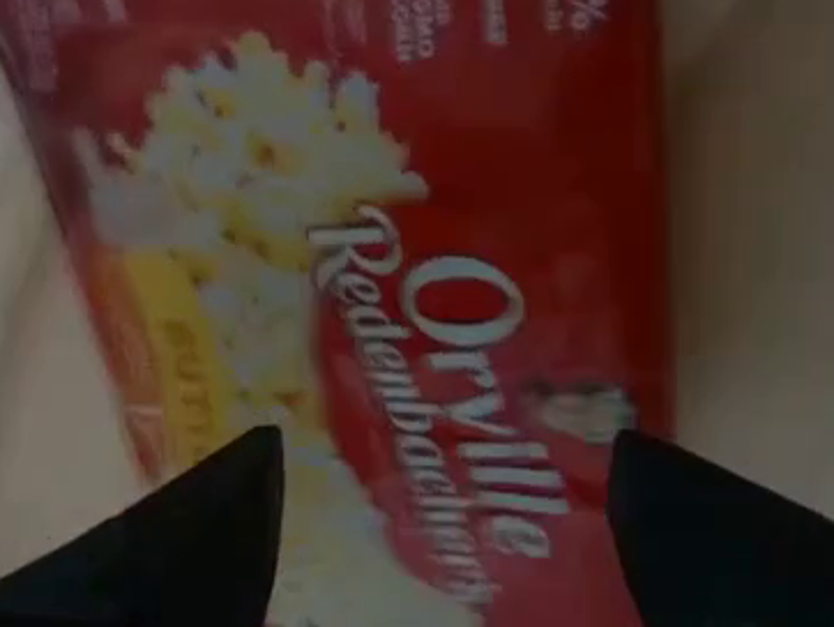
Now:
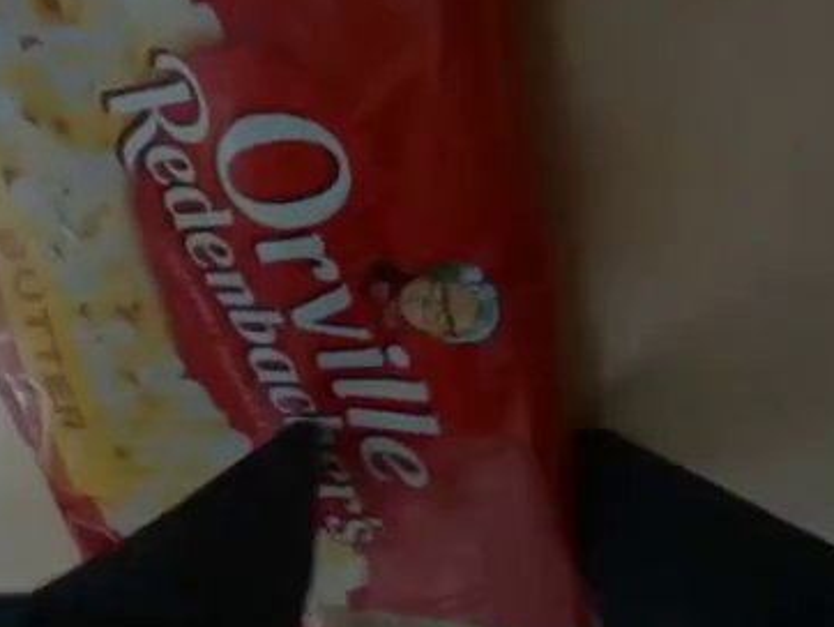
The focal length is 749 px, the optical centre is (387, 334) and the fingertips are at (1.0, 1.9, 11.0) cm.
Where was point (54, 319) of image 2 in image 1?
[212, 398]
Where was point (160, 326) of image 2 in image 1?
[317, 413]
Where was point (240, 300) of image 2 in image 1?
[401, 395]
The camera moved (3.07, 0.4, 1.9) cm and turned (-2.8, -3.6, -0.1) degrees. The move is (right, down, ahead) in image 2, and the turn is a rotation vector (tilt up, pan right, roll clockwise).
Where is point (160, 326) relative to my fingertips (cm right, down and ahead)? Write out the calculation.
Match in image 1: (317, 413)
Lens distortion: small
Corrected for the turn = (317, 413) rotated by (2.8, 3.6, 0.1) degrees = (364, 376)
Parallax in x = 364 - 160 = 204 px
Pixels from centre = 364 - 387 = -23 px
Depth = (focal length * move right - pixels from centre * move ahead) / parallax = (749 * 3.07 - (-23) * 1.9) / 204 = (2299.43 - (-43.7)) / 204 = 2343.13 / 204 = 11.5 cm
Right of the camera = (x - centre x) * depth / focal length = (160 - 387) * 11.5 / 749 = -3.5 cm
Down from the camera = (y - centre y) * depth / focal length = (326 - 334) * 11.5 / 749 = -0.1 cm
From the fingertips = (right, down, depth) - fingertips = (-3.5, -0.1, 11.5) - (1.0, 1.9, 11.0) = (-4.5, -2.0, 0.5) cm
Between the fingers? maybe
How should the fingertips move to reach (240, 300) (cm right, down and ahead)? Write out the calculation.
Match in image 1: (401, 395)
Lens distortion: small
Corrected for the turn = (401, 395) rotated by (2.8, 3.6, 0.1) degrees = (448, 358)
Parallax in x = 448 - 240 = 208 px
Pixels from centre = 448 - 387 = 61 px
Depth = (focal length * move right - pixels from centre * move ahead) / parallax = (749 * 3.07 - 61 * 1.9) / 208 = (2299.43 - 115.9) / 208 = 2183.53 / 208 = 10.5 cm
Right of the camera = (x - centre x) * depth / focal length = (240 - 387) * 10.5 / 749 = -2.1 cm
Down from the camera = (y - centre y) * depth / focal length = (300 - 334) * 10.5 / 749 = -0.5 cm
From the fingertips = (right, down, depth) - fingertips = (-2.1, -0.5, 10.5) - (1.0, 1.9, 11.0) = (-3.1, -2.4, -0.5) cm
Between the fingers? no
